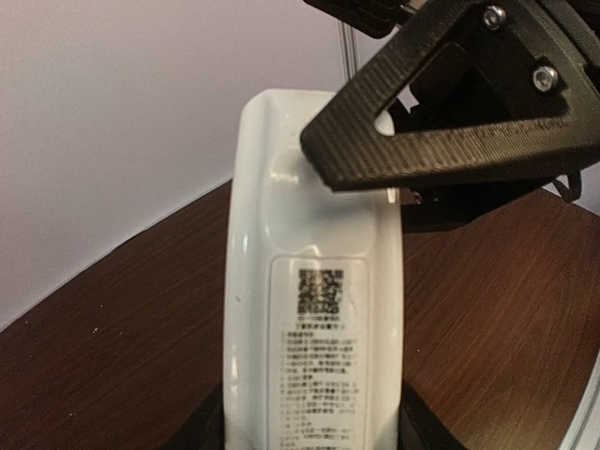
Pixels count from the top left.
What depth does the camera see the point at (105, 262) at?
51.9 centimeters

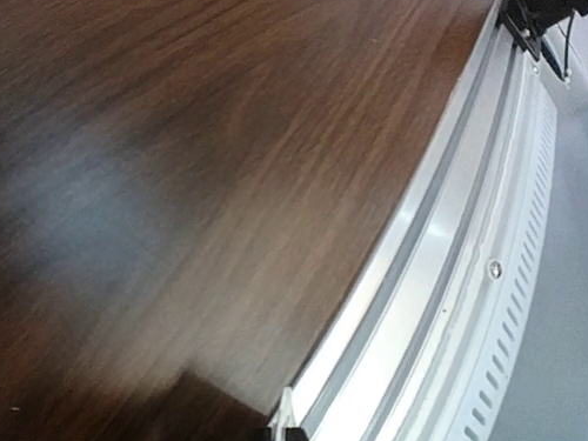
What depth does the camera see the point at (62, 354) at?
9.7 centimeters

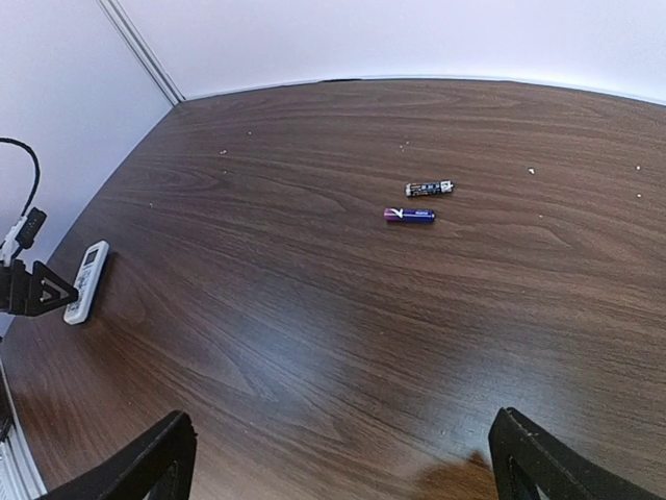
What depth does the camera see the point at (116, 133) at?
69.0 centimeters

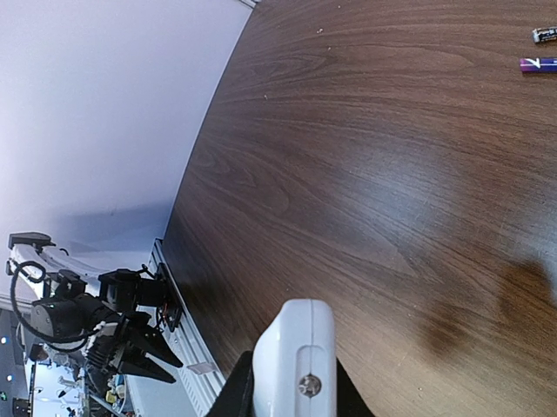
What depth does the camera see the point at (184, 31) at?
64.1 centimeters

